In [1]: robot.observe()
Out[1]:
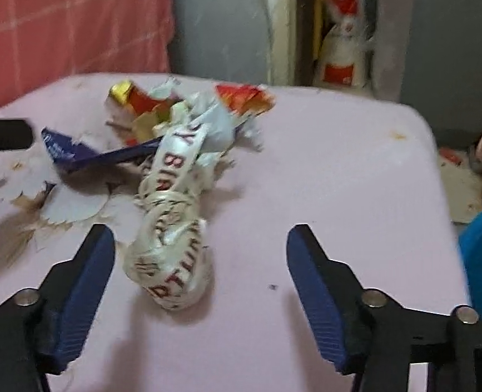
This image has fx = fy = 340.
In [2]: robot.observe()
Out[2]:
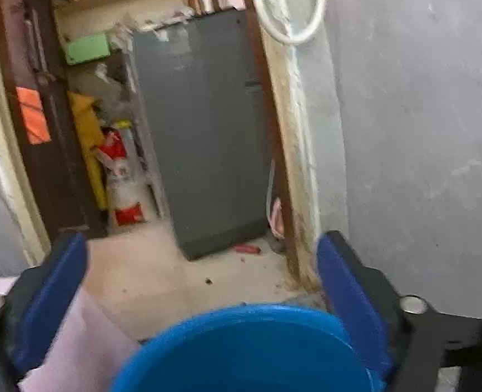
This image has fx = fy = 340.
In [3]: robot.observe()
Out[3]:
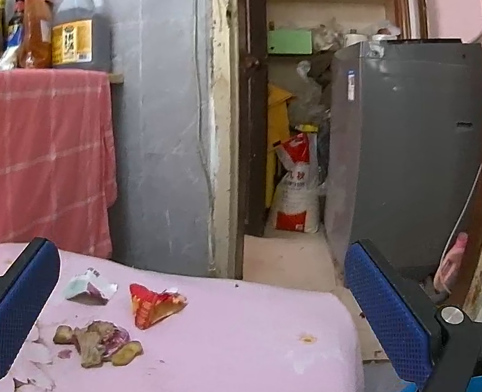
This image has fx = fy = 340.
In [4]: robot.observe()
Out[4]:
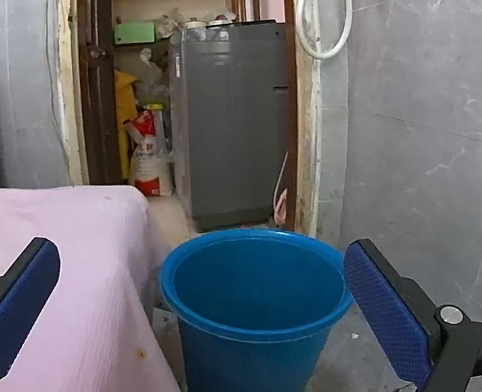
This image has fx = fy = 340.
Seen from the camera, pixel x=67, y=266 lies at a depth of 304 mm.
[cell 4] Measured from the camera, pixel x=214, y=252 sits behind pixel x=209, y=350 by 172 mm.
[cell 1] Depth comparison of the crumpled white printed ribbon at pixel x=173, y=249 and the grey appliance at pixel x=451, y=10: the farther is the grey appliance.
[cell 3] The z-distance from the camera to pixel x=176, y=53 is 674 mm.
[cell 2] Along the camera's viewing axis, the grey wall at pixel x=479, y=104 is 411 mm out.
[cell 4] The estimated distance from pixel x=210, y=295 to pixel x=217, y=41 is 990 mm.
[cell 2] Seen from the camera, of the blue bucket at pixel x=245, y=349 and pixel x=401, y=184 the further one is pixel x=401, y=184.
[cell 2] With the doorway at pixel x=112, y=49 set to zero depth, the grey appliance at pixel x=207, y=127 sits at -481 mm.
